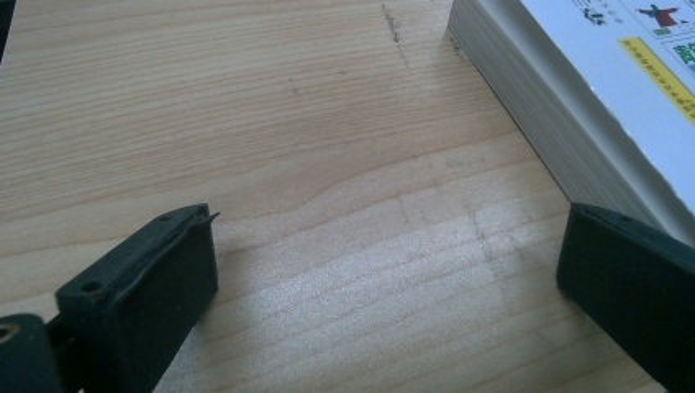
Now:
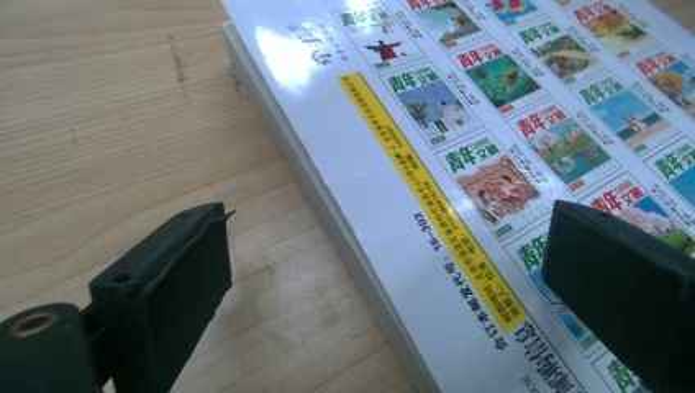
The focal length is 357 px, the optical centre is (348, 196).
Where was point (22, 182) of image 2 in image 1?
[247, 126]
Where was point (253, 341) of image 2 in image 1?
[510, 331]
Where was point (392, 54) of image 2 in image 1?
[670, 21]
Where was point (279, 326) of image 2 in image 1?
[539, 319]
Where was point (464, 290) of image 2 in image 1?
out of view
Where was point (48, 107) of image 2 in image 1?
[266, 55]
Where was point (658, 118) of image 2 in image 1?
out of view
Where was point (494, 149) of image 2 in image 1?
out of view
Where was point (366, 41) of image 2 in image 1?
[637, 4]
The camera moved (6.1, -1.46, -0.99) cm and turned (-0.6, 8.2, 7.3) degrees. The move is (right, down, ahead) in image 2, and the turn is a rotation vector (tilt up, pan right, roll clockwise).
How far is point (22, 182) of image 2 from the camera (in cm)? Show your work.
Same point in image 1: (247, 126)
Lens distortion: small
With the camera's turn undone = (247, 126) rotated by (0.6, -8.2, -7.3) degrees = (180, 136)
Parallax in x = 180 - 22 = 158 px
Pixels from centre = 180 - 348 = -168 px
Depth = (focal length * move right - pixels from centre * move ahead) / parallax = (357 * 6.1 - (-168) * (-0.99)) / 158 = (2177.7 - 166.32) / 158 = 2011.38 / 158 = 12.7 cm
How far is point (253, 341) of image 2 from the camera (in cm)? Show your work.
Same point in image 1: (510, 331)
Lens distortion: small
With the camera's turn undone = (510, 331) rotated by (0.6, -8.2, -7.3) degrees = (466, 302)
Parallax in x = 466 - 253 = 213 px
Pixels from centre = 466 - 348 = 118 px
Depth = (focal length * move right - pixels from centre * move ahead) / parallax = (357 * 6.1 - 118 * (-0.99)) / 213 = (2177.7 - (-116.82)) / 213 = 2294.52 / 213 = 10.8 cm
